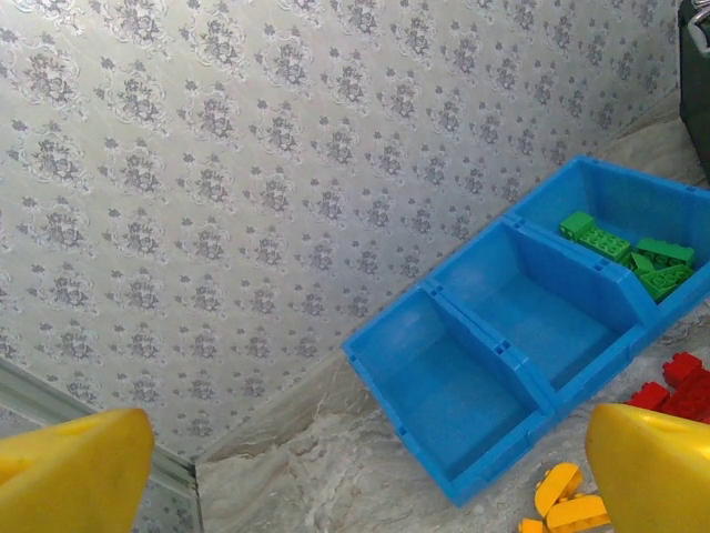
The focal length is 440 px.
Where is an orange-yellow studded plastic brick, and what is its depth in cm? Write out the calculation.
Pixel: (563, 480)
Edge pixels: (534, 503), (579, 467)
Span in pixels = sqrt((579 - 534)^2 + (503 - 467)^2) = 58 px
True span: about 5.9 cm
Depth = focal length * true span / span in pixels = 440 * 5.9 / 58 = 44.8 cm
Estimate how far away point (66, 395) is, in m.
0.628
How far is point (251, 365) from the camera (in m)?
0.740
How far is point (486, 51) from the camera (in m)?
0.651
